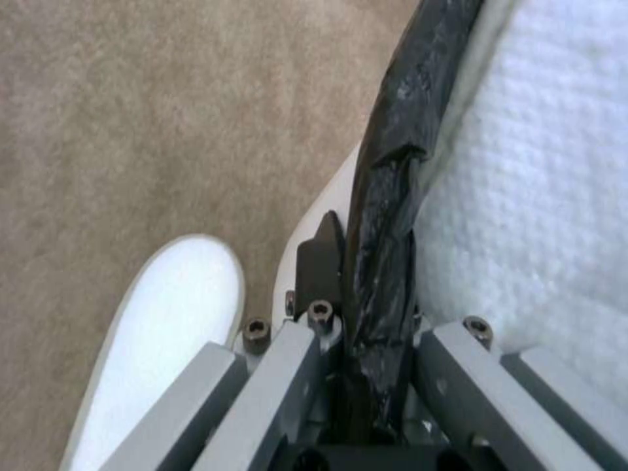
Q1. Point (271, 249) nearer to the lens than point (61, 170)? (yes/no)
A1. no

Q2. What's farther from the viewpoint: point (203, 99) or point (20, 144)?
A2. point (203, 99)

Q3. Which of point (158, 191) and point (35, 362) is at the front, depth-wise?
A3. point (35, 362)

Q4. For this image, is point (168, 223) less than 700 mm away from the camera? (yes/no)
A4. yes

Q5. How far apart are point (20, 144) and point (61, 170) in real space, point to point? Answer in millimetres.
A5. 34

